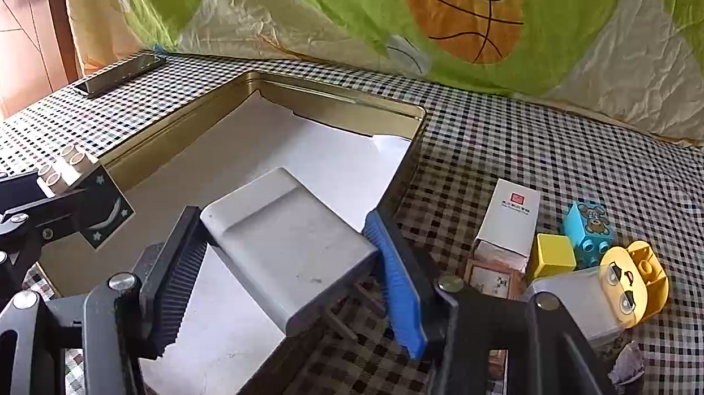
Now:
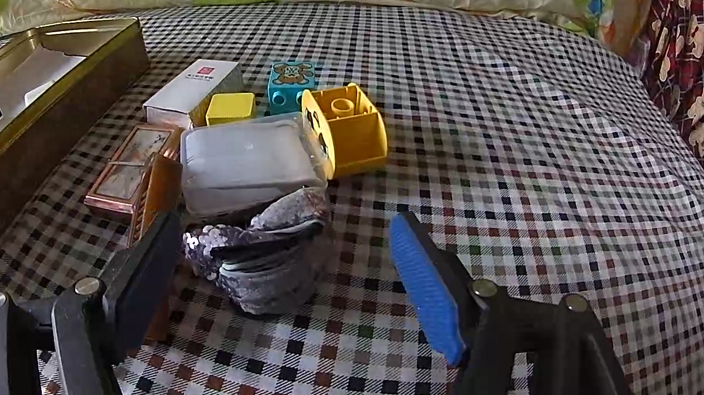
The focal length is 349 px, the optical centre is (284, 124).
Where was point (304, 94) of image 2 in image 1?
[615, 249]
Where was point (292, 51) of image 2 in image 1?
[552, 172]
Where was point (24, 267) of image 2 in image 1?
out of view
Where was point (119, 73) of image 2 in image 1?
[408, 173]
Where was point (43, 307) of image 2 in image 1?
on the gripper
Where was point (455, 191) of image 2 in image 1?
[675, 333]
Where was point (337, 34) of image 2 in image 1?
[579, 156]
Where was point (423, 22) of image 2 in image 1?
[633, 149]
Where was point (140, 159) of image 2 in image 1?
hidden
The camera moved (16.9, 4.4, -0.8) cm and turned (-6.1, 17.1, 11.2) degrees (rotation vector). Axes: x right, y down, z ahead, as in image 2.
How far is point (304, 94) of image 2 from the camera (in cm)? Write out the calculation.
Match in image 1: (615, 249)
Lens distortion: too large to triangulate
Depth by eye: about 21.4 cm
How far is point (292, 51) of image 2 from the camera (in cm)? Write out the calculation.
Match in image 1: (552, 172)
Lens distortion: too large to triangulate
Depth by eye: about 34.4 cm
